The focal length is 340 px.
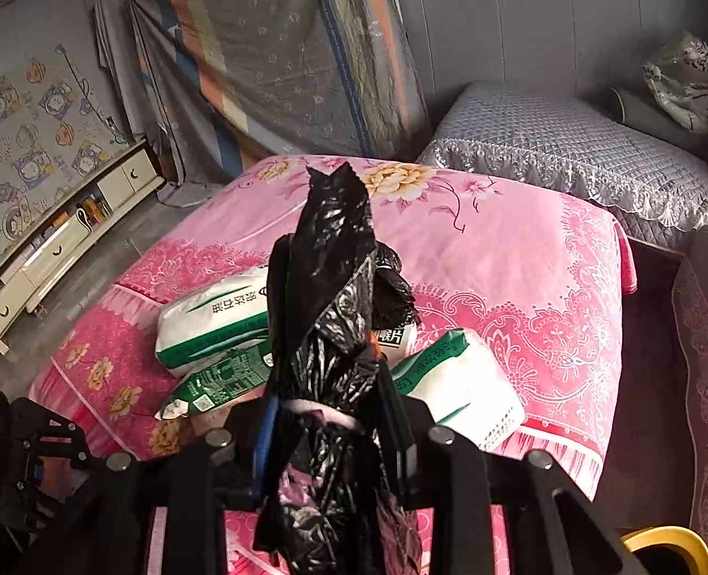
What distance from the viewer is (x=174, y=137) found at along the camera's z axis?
1.882m

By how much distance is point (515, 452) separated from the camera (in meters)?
0.217

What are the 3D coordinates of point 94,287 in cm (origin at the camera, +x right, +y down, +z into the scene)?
(-153.9, -0.7, 155.9)

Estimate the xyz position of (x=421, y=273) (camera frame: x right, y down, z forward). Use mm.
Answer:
(77, -16, 379)

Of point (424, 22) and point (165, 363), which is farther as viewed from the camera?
point (424, 22)

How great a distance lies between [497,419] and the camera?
0.194 meters

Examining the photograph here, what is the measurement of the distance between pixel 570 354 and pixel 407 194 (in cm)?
33.0

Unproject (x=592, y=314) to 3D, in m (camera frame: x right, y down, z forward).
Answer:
(0.254, 0.028, 0.288)

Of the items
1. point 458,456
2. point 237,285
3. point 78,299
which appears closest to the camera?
point 458,456

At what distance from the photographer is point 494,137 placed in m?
0.892

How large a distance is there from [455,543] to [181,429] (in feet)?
1.033

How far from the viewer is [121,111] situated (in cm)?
184.2

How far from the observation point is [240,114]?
1.583 meters

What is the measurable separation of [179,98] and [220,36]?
1.861ft

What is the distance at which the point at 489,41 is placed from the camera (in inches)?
50.13

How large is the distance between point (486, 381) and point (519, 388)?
8.0 cm

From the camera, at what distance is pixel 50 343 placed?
50.88 inches

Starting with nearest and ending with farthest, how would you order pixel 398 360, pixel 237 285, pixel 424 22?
1. pixel 398 360
2. pixel 237 285
3. pixel 424 22

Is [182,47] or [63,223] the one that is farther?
[63,223]

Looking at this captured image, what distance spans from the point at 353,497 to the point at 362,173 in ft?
1.806

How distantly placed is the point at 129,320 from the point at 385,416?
46.8 cm

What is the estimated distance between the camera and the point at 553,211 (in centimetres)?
40.6
